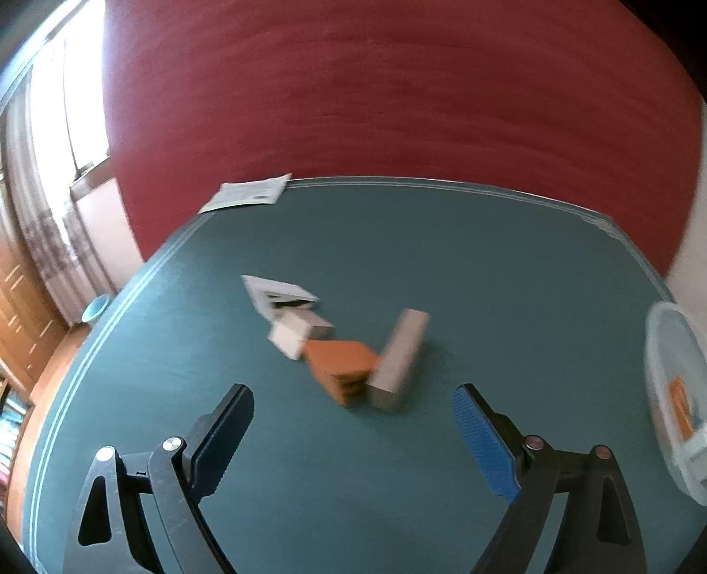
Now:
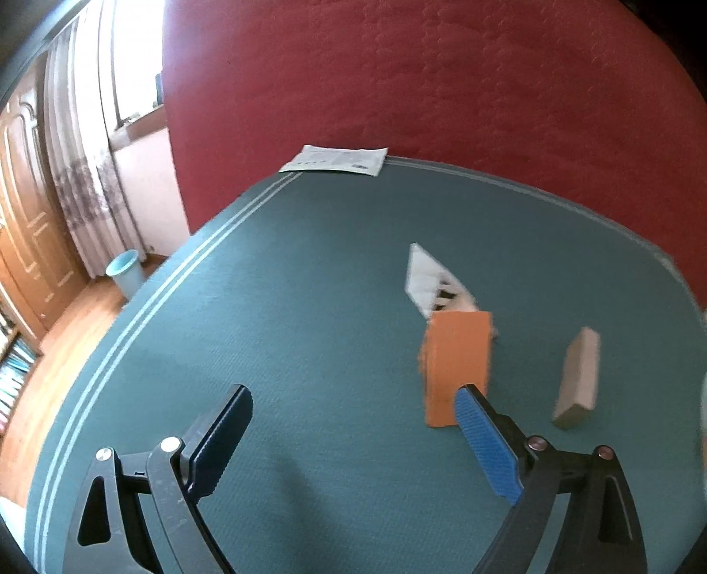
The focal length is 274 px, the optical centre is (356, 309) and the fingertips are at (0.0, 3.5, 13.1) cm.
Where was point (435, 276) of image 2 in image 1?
[263, 293]
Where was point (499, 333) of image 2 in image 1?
[334, 327]
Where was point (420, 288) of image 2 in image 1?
[259, 303]
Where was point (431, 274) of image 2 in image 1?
[261, 292]
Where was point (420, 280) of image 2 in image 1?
[256, 296]
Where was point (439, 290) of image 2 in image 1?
[273, 302]
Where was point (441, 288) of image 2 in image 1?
[273, 301]
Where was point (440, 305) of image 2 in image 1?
[277, 314]
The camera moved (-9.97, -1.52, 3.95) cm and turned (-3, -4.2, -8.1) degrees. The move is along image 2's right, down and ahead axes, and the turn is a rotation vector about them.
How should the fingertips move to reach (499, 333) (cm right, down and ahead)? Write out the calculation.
Same point in image 1: (334, 327)
Lens distortion: too large to triangulate
Estimated depth ~ 16.5 cm
Right of the camera ~ 9.6 cm
Down from the camera ~ 1.6 cm
Offset = (right, down, depth) - fingertips = (9.6, 1.6, 16.5) - (0.0, 3.5, 13.1) = (9.6, -1.9, 3.4) cm
Between the fingers? no
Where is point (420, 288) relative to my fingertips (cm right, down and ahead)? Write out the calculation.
Same point in image 1: (259, 303)
Lens distortion: small
Without the rotation = (259, 303) rotated by (3, 4.2, 8.1) degrees = (283, 277)
Disparity in x = 283 - 420 = -137 px
Pixels from centre = 283 - 356 = -73 px
Depth = (focal length * move right - pixels from centre * move ahead) / disparity = (274 * (-9.97) - (-73) * 3.95) / (-137) = (-2731.78 - (-288.35)) / (-137) = -2443.43 / (-137) = 17.8 cm
Right of the camera = (x - centre x) * depth / focal length = (420 - 356) * 17.8 / 274 = 4.2 cm
Down from the camera = (y - centre y) * depth / focal length = (288 - 309) * 17.8 / 274 = -1.4 cm
Offset = (right, down, depth) - fingertips = (4.2, -1.4, 17.8) - (0.0, 3.5, 13.1) = (4.2, -4.9, 4.7) cm
Between the fingers? no
